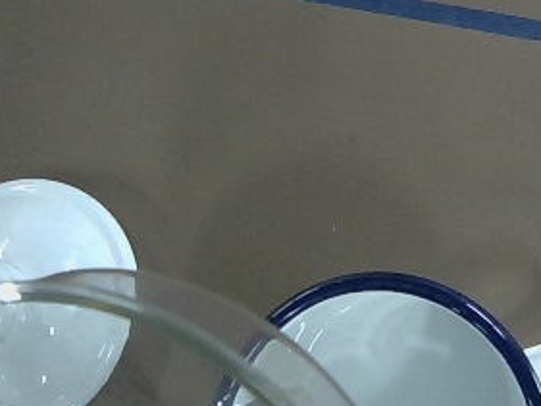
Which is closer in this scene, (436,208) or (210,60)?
(436,208)

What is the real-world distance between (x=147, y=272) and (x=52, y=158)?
0.07 metres

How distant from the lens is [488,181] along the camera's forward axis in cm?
39.3

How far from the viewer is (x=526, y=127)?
0.39 m

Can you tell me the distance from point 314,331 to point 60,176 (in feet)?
0.55

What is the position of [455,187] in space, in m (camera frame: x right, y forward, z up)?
(0.082, 0.396, 0.007)

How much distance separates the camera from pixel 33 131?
0.44 metres

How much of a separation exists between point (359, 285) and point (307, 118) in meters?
0.13

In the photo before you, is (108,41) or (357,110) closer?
(357,110)

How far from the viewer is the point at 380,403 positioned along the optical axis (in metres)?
0.35

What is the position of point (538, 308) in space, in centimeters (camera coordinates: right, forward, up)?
(11.5, 38.4, -4.6)

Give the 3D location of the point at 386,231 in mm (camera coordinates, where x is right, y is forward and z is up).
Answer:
(52, 402, -13)

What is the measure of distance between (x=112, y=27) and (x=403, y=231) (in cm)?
17.3

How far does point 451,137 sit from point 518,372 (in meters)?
0.14

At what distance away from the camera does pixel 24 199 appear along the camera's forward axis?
0.42m

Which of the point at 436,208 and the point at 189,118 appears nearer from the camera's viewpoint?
the point at 436,208

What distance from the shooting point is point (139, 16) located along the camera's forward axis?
436mm

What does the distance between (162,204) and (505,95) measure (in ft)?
0.55

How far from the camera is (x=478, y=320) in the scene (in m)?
0.29

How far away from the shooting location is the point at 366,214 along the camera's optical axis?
404 mm

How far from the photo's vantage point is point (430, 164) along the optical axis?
39.9 cm
